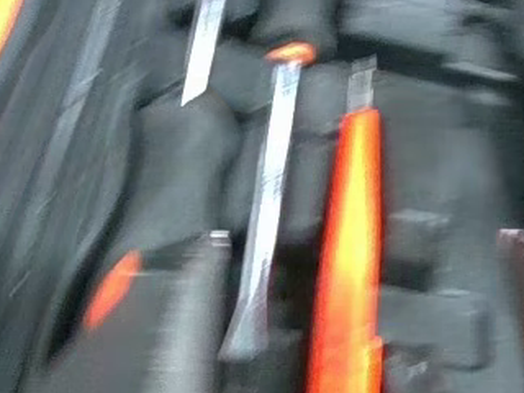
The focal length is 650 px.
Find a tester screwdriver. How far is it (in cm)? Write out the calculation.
Location: (338, 334)
Edge pixels: (313, 321), (375, 325)
Size in the image = √((375 - 313)² + (325 - 321)²) = 62 px
True size ≈ 1.3 cm
Depth = focal length × true size / size in the image = 650 × 1.3 / 62 = 13.6 cm
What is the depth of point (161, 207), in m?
0.14
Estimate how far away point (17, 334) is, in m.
0.11
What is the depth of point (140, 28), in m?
0.16
